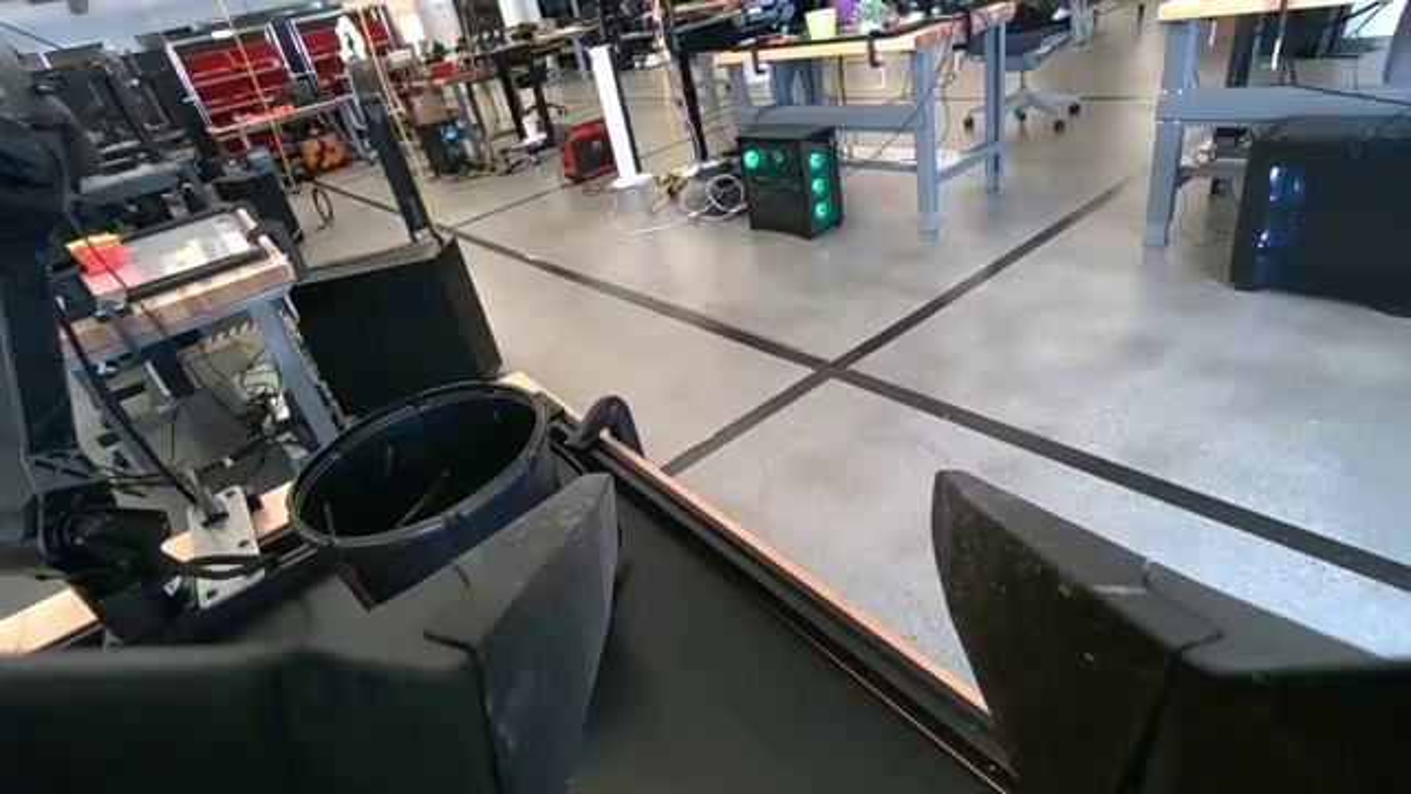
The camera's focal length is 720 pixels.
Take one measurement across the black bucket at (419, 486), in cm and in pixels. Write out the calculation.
Physical size: about 16.9 cm
Opposite edges: (320, 546), (539, 405)
Size in the image = sqrt((539 - 320)^2 + (546 - 405)^2) = 260 px
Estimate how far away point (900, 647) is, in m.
0.42
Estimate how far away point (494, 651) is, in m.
0.06
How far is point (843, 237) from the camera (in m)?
3.47
